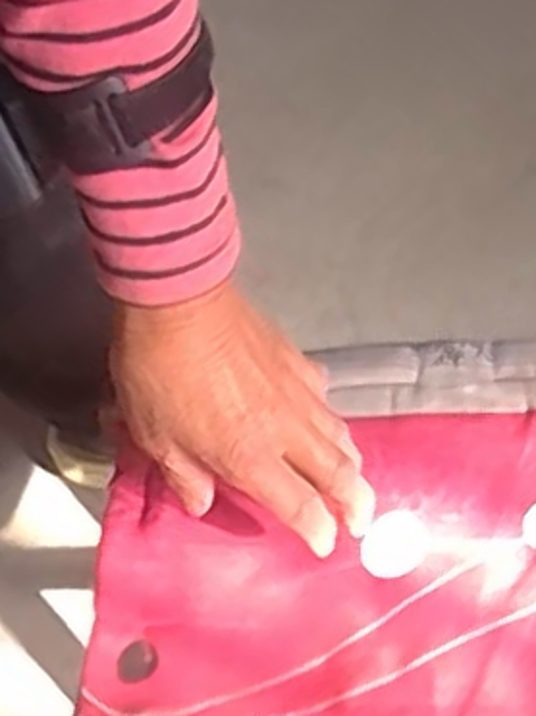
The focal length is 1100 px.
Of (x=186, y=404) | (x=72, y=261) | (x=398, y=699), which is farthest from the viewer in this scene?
(x=72, y=261)

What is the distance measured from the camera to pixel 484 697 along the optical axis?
516 mm

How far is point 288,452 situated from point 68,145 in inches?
6.91

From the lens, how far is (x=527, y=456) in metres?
0.57

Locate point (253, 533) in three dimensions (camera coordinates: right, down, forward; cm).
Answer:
(-0.7, 9.0, 58.4)

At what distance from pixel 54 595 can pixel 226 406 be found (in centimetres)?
47.1

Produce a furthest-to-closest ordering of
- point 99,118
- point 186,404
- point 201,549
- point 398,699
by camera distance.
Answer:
point 201,549
point 398,699
point 186,404
point 99,118

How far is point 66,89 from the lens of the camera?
0.40 metres

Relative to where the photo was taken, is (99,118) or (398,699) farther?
(398,699)

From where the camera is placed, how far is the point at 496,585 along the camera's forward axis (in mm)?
548

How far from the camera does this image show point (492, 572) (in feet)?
1.81

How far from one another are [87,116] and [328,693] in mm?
292

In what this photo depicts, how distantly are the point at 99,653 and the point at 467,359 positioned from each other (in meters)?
0.24

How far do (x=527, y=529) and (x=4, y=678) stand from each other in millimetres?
470

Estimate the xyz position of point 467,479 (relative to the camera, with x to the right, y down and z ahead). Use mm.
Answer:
(104, 62, 574)

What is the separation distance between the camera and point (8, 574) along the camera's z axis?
2.998 ft

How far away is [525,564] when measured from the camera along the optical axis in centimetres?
55.1

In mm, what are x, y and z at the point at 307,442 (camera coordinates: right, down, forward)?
(19, 38, 512)

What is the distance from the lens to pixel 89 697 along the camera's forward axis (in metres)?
0.55

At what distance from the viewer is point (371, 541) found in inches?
22.33

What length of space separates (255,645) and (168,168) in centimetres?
25.6

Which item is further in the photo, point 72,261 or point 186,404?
point 72,261

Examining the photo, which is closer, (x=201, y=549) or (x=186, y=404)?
(x=186, y=404)
